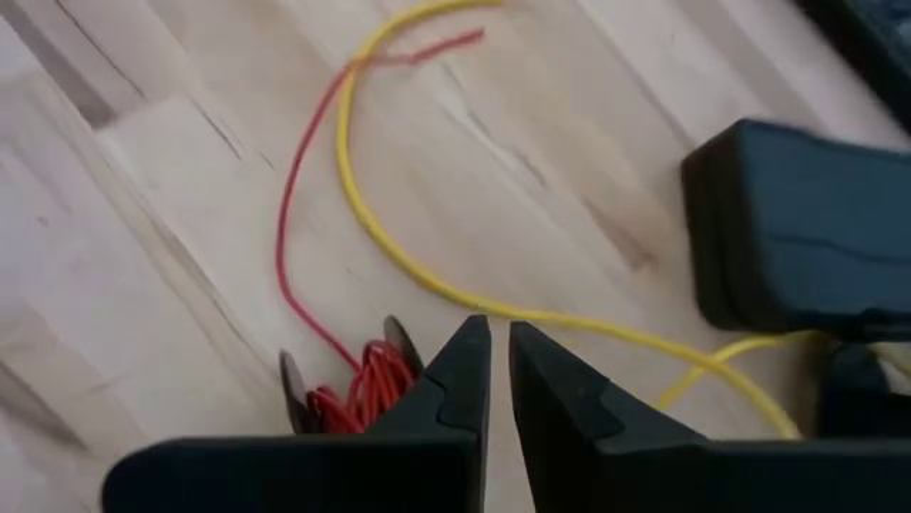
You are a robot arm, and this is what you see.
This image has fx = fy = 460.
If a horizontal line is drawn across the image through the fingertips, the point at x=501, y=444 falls below it.
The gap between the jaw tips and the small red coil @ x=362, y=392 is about 2 in.
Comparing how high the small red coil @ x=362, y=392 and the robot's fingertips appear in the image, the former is lower.
